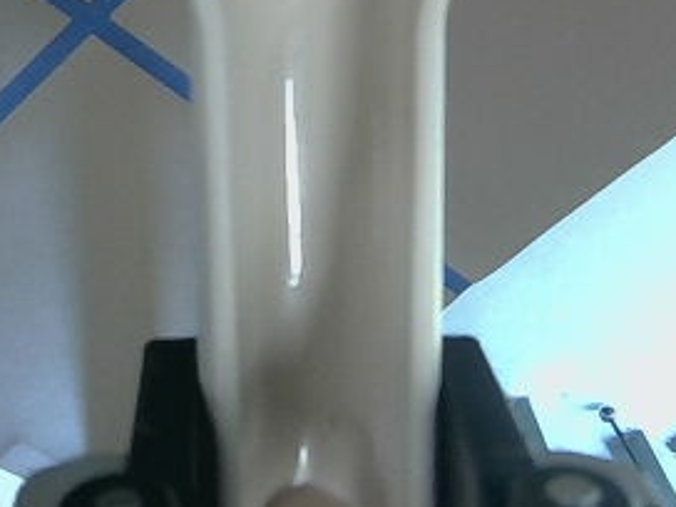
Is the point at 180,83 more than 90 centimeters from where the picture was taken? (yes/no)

no

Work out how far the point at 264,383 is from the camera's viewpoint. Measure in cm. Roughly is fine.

about 15 centimeters

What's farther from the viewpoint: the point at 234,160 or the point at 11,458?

the point at 11,458

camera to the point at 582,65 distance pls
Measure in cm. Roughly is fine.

about 49 centimeters

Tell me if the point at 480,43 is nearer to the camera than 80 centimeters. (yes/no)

yes

